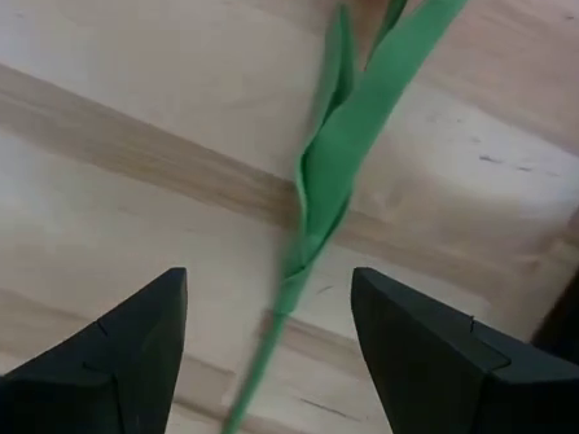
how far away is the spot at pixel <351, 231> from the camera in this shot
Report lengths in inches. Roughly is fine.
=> 6
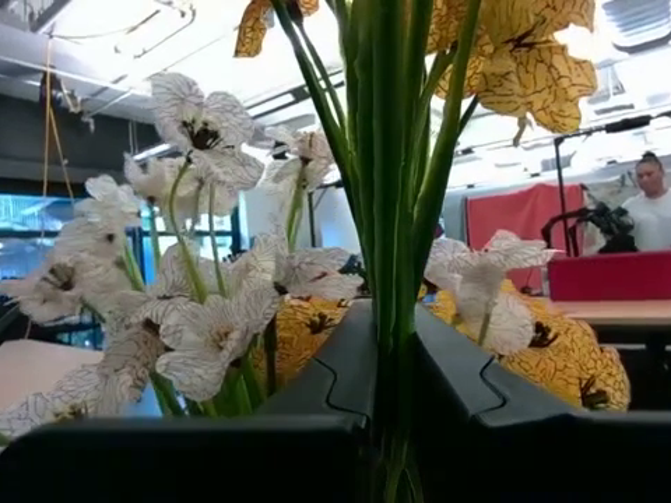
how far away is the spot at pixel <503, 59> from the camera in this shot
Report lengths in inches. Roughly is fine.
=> 4
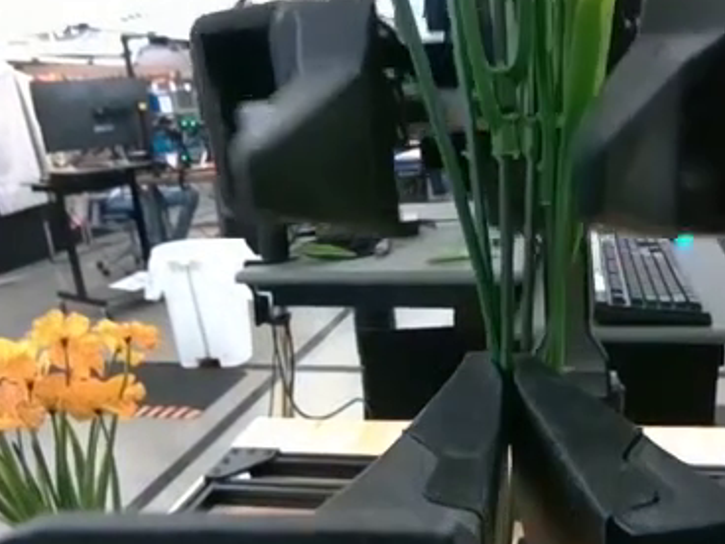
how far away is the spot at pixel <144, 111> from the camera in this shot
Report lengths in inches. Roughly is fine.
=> 165
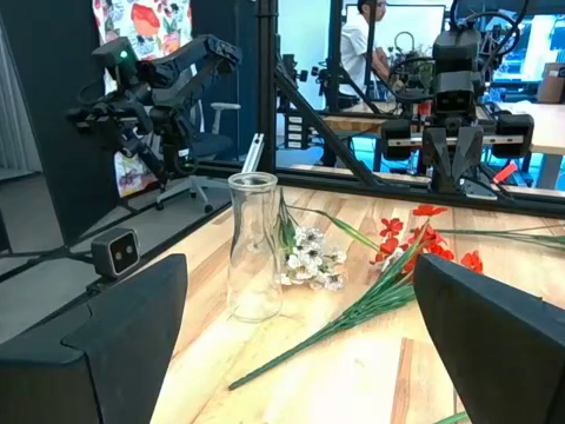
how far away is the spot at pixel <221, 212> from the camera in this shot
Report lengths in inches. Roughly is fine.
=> 26
